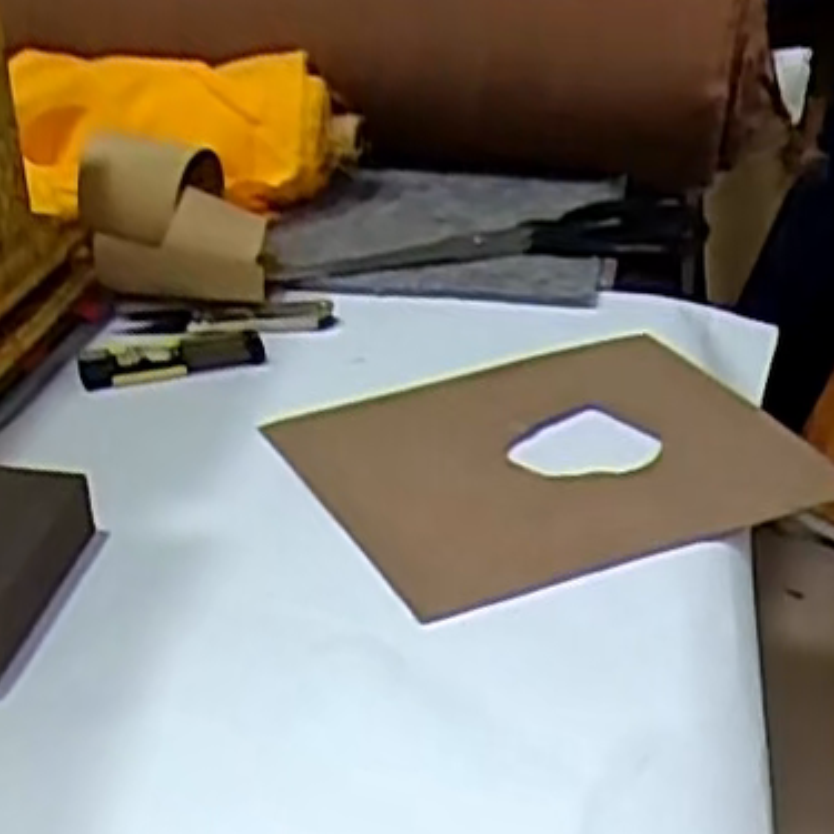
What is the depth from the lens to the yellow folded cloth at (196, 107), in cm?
74.5
